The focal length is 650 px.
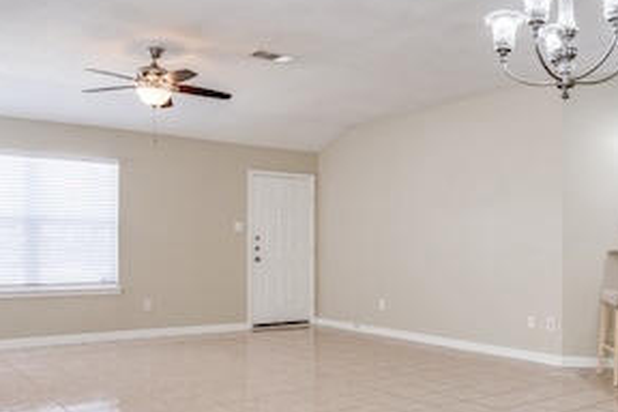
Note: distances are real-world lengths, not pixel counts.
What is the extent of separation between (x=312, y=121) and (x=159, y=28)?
342 centimetres

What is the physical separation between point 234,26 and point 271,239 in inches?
171

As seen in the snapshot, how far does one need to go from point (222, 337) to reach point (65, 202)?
2.33m

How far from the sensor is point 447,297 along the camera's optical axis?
6942mm

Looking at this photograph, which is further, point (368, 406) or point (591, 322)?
point (591, 322)

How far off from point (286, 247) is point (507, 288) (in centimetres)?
329

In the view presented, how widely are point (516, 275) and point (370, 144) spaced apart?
2.67m

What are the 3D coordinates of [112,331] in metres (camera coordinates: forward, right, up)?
(7.34, -2.22, -1.43)

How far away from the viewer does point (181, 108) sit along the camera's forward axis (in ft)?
23.3

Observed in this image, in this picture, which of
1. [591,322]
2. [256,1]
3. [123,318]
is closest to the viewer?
[256,1]

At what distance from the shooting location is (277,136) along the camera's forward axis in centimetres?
823

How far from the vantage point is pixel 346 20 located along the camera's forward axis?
442 cm

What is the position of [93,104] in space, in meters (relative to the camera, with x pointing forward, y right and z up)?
(6.72, -2.19, 1.03)

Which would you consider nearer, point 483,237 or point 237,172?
point 483,237

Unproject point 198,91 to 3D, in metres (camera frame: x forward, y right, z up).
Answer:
(4.95, -0.83, 0.86)

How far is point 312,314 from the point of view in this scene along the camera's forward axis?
8.84m

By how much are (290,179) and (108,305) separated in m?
2.90

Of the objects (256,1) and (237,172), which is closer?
(256,1)

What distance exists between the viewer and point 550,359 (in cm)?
583

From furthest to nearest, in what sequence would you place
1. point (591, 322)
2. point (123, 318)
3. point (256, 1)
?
1. point (123, 318)
2. point (591, 322)
3. point (256, 1)

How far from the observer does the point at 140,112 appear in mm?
7025

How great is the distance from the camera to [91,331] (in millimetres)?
7218

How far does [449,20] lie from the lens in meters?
4.39
